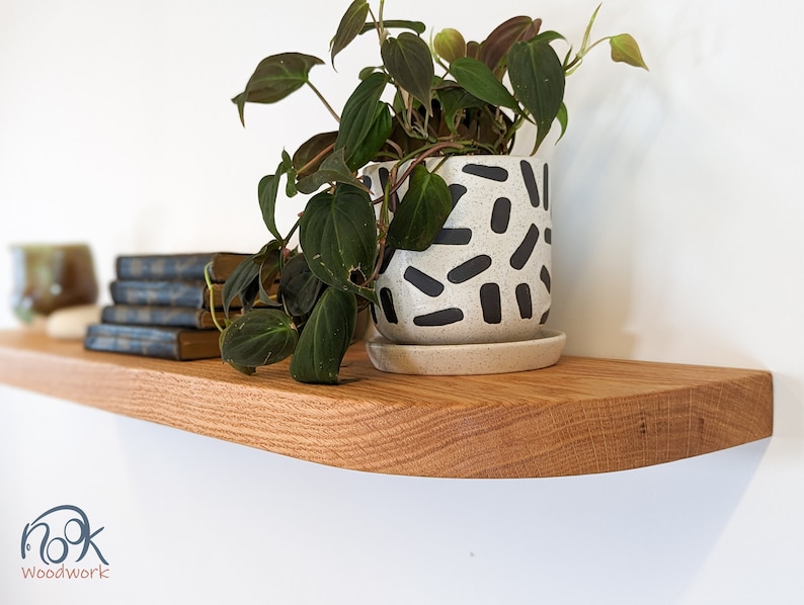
1. depth from camera for the ceramic planter near (473, 263)
A. 0.526 m
B. 0.207 m
C. 0.838 m
D. 0.330 m
C
2. What's the 3D distance the green leaf near (340, 239) to the book spine near (178, 266)?
A. 0.303 m
B. 0.142 m
A
3. depth from camera for the stack of books near (165, 307)
A. 1.059 m
B. 5.100 m
C. 0.483 m
D. 2.324 m
A
4. Which object lies further away from the lens, the book spine near (178, 266) or the green leaf near (340, 239)?
A. the green leaf
B. the book spine
B
5. Farther one, the point at (767, 162) or the point at (226, 136)?
A. the point at (767, 162)
B. the point at (226, 136)
B
6. Can you tell if the point at (798, 203) is closer to the camera than the point at (125, 504)?
A. No
B. Yes
B
7. How much distance lies between the point at (226, 136) and the ceramic planter near (473, 263), point to point?
A. 0.484 m
B. 0.770 m
A
